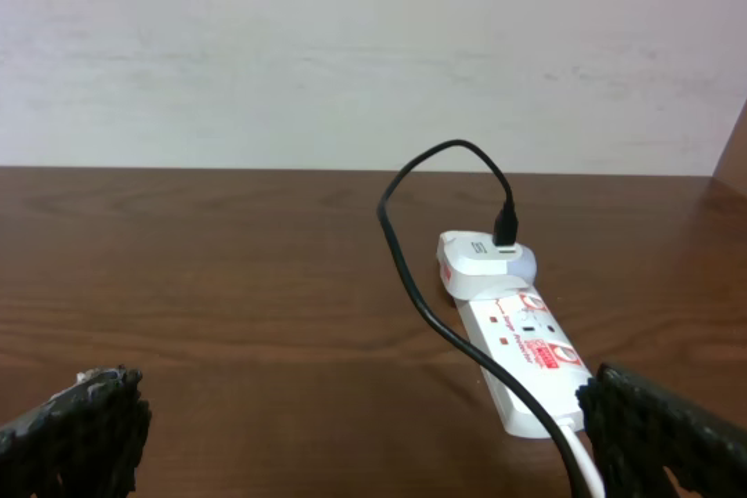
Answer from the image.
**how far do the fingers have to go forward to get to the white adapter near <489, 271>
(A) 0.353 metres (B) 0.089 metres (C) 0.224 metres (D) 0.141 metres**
(C) 0.224 metres

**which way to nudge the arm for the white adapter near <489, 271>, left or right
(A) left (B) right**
(B) right

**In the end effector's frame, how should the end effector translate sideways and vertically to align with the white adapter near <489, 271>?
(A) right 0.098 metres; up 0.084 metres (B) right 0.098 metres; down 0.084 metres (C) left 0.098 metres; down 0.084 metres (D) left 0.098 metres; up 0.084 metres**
(B) right 0.098 metres; down 0.084 metres

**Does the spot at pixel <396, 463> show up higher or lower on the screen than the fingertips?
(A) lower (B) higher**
(A) lower

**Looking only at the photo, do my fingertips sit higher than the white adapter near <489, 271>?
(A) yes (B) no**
(B) no

